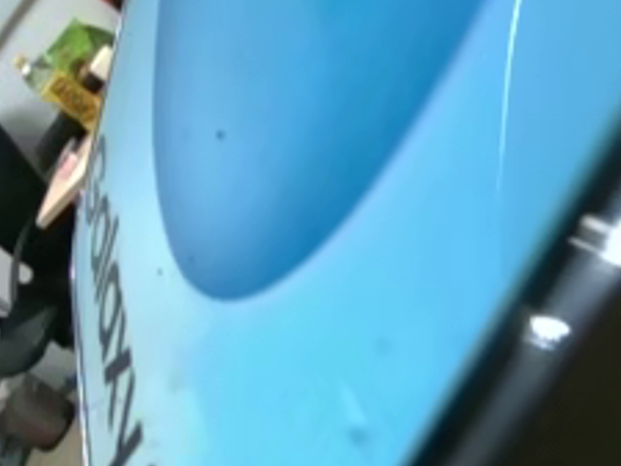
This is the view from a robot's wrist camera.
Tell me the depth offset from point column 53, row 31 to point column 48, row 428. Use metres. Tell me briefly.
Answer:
0.43 m, approximately.
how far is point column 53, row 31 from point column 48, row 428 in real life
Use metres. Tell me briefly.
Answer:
Approximately 1.34 m.
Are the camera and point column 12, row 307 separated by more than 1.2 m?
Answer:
yes
